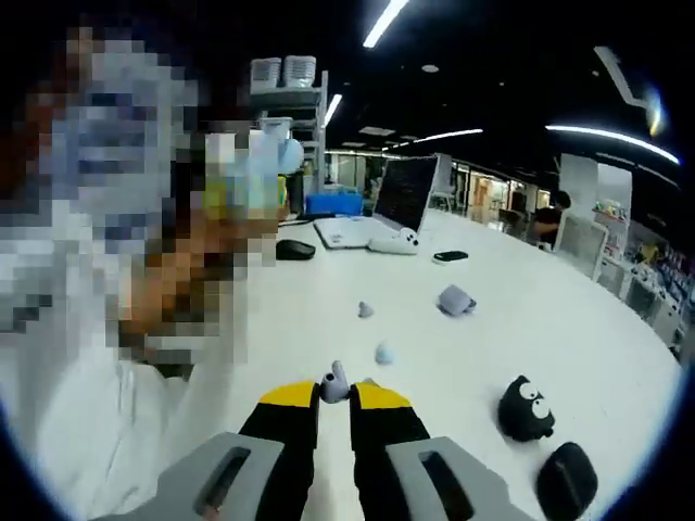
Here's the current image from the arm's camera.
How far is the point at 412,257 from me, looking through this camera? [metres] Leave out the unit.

0.534

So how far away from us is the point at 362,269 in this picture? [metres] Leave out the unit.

0.457

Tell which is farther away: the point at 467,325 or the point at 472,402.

point at 467,325

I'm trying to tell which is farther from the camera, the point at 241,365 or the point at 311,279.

point at 311,279

